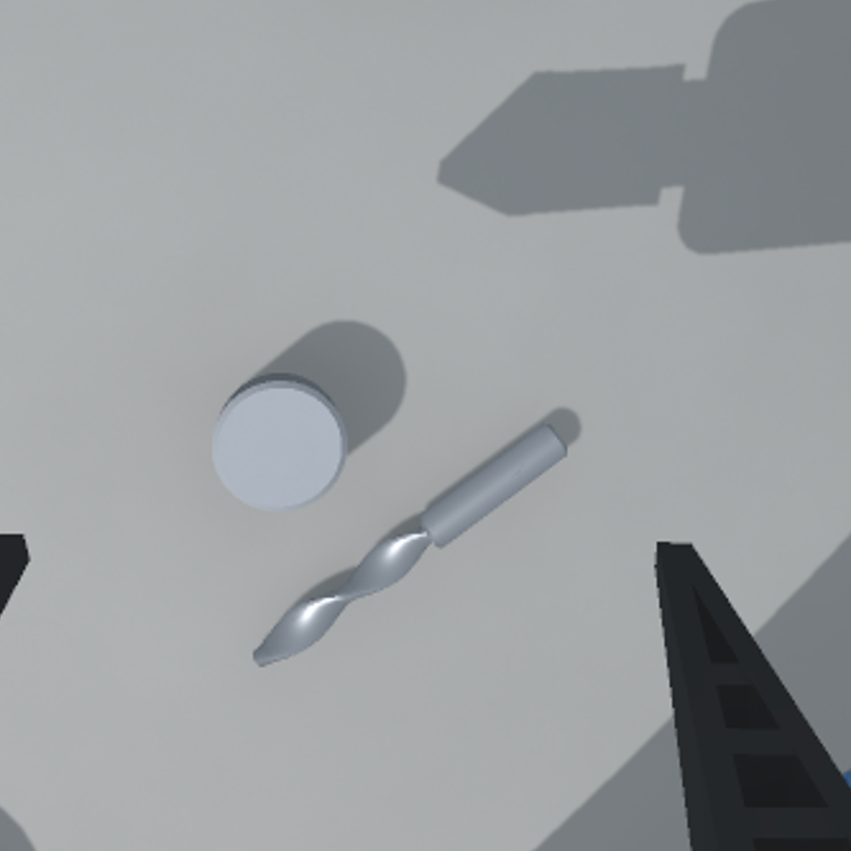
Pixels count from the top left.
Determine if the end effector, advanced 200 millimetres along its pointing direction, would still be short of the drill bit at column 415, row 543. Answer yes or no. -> no
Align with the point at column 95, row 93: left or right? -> left
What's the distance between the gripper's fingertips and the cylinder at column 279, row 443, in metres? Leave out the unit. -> 0.096
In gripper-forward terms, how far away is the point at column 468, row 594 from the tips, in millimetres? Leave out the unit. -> 96
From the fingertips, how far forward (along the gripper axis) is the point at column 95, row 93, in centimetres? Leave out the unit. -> 13.0
